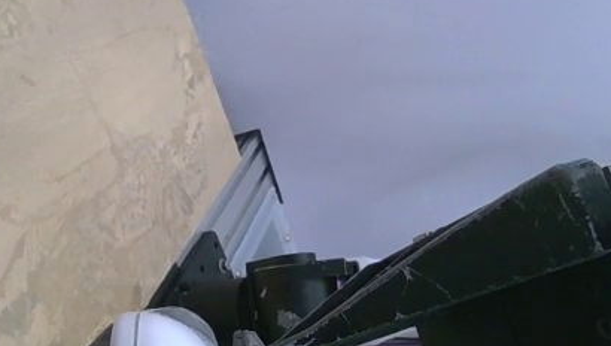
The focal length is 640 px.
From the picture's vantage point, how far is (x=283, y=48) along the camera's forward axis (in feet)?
2.360

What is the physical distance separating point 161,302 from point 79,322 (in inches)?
3.95

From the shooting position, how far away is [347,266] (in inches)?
18.86

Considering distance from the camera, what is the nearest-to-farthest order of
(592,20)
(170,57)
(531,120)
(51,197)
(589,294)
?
(589,294) < (51,197) < (170,57) < (592,20) < (531,120)

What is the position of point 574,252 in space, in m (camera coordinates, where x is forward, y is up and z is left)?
(0.146, -0.018, -0.057)

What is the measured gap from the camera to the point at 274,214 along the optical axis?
77.8 cm

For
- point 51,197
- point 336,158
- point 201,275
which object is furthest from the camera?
point 336,158

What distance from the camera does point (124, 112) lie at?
0.502m

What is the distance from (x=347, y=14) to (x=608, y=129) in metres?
0.290

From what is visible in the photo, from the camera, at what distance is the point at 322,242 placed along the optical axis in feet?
2.684

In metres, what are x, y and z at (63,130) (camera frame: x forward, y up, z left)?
(0.424, 0.029, 0.166)

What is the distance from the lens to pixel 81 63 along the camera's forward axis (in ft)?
1.503

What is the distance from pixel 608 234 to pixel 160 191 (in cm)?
43.2

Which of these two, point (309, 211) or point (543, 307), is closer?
point (543, 307)

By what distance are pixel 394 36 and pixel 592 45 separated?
0.614ft

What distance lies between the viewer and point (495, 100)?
27.78 inches

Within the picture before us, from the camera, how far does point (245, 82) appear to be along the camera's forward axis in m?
0.744

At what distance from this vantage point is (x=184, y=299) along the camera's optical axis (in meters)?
0.511

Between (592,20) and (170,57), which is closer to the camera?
(170,57)

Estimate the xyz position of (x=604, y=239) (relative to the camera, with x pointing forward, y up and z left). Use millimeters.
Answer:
(143, -14, -62)

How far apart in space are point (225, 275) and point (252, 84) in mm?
242

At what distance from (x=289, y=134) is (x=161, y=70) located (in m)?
0.221

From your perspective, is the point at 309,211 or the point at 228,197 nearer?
the point at 228,197
